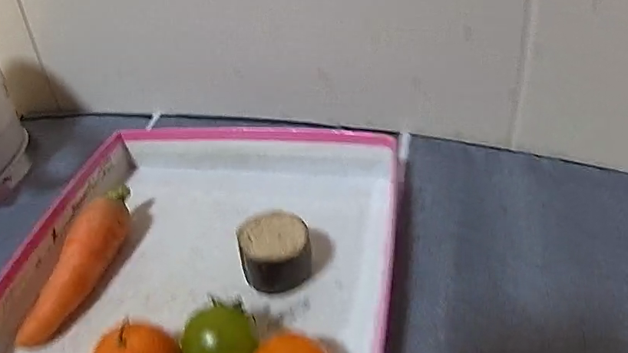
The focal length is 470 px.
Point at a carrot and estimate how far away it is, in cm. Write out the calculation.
Position in the image: (77, 271)
Edges: (56, 259), (102, 282)
Apparent span = √((102 - 56)² + (282 - 259)²) = 51 px
Physical span ≈ 2.8 cm
Distance from the camera = focal length · physical span / apparent span = 470 · 2.8 / 51 = 25.8 cm
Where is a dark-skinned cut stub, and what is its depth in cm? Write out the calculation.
Position in the image: (274, 252)
Edges: (269, 211), (283, 293)
Apparent span = √((283 - 269)² + (293 - 211)²) = 83 px
Physical span ≈ 4.0 cm
Distance from the camera = focal length · physical span / apparent span = 470 · 4.0 / 83 = 22.7 cm
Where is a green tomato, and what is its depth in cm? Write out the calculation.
Position in the image: (219, 343)
Edges: (180, 337), (257, 345)
Apparent span = √((257 - 180)² + (345 - 337)²) = 77 px
Physical span ≈ 3.1 cm
Distance from the camera = focal length · physical span / apparent span = 470 · 3.1 / 77 = 18.9 cm
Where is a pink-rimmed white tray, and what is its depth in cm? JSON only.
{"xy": [380, 298], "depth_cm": 18.6}
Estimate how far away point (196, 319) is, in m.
0.188
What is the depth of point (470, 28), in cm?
24.3
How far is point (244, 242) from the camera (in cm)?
22.0
